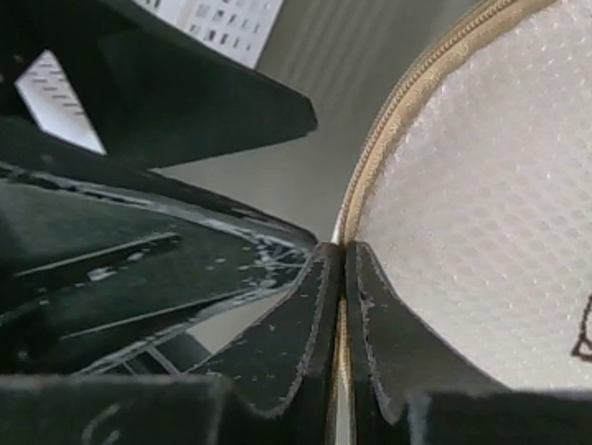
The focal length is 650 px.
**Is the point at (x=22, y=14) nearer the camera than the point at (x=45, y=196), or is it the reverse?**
The point at (x=45, y=196).

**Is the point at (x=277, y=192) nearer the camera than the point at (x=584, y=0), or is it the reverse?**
The point at (x=584, y=0).

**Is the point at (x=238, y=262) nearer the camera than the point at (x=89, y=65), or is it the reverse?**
The point at (x=238, y=262).

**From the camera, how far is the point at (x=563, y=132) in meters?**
0.142 metres.

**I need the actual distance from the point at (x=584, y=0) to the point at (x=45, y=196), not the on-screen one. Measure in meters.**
0.127 metres.

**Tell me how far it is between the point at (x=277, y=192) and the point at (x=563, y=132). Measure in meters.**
0.234 metres.

